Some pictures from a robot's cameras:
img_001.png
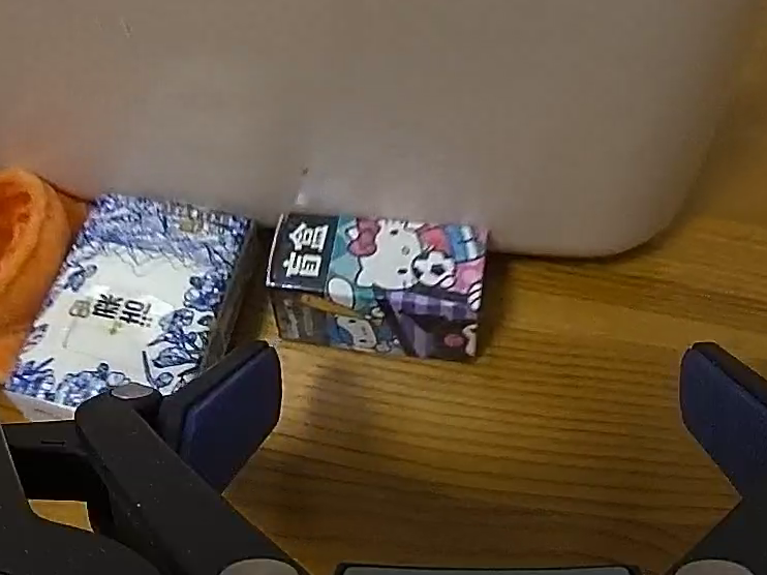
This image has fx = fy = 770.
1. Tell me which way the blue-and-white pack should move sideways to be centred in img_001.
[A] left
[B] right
[B] right
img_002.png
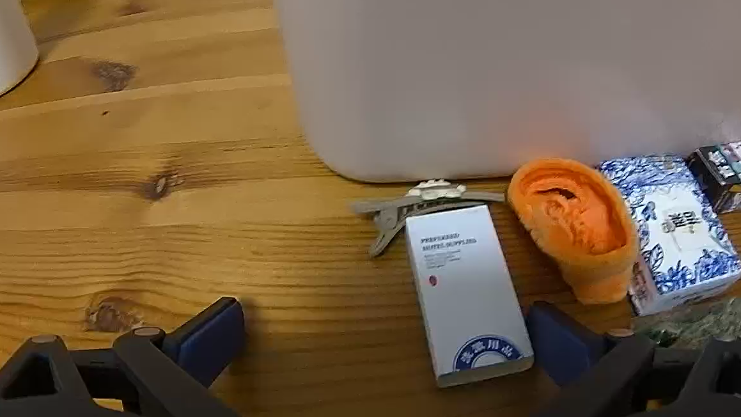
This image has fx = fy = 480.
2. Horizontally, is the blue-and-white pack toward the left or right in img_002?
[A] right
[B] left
[A] right
